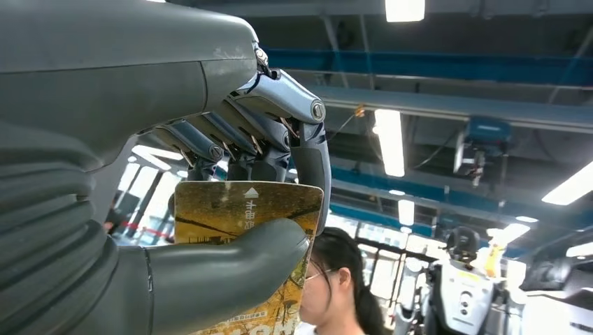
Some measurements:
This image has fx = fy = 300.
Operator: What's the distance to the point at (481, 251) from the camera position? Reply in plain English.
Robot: The range from the camera to the point at (481, 251) is 170 centimeters.
